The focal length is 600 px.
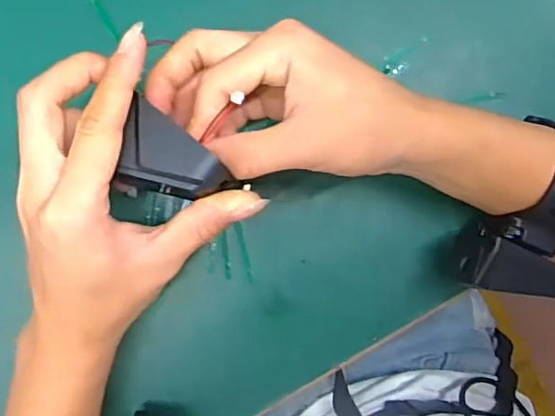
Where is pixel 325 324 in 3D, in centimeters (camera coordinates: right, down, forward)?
(3.2, 7.8, 40.0)

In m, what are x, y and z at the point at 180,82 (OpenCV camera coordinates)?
(-0.050, -0.064, 0.307)

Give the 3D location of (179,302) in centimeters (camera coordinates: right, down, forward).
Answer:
(-6.2, 6.1, 38.1)

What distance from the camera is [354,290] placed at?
397 mm

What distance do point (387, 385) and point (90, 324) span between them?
11.64 inches

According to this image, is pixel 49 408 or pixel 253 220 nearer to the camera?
pixel 49 408

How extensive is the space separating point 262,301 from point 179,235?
0.125 m

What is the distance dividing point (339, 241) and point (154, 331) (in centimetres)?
13.2

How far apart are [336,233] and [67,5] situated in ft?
0.730

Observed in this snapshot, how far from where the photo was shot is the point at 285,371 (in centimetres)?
39.7

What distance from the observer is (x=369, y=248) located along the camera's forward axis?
1.271 ft

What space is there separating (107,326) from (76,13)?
20.4 cm

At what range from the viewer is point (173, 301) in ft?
1.248

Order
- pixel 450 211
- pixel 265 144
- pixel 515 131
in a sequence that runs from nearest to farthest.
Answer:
pixel 265 144 → pixel 515 131 → pixel 450 211

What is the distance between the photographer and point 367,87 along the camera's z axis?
27.6 centimetres

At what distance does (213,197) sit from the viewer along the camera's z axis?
0.891 feet

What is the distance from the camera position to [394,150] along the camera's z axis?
0.958 feet

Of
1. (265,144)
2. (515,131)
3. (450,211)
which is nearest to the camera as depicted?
(265,144)

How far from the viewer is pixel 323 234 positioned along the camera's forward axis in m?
0.385

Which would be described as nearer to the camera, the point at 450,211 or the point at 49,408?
the point at 49,408

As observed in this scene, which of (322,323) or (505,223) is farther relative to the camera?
(322,323)

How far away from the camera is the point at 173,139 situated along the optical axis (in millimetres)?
266

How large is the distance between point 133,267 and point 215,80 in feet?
0.313
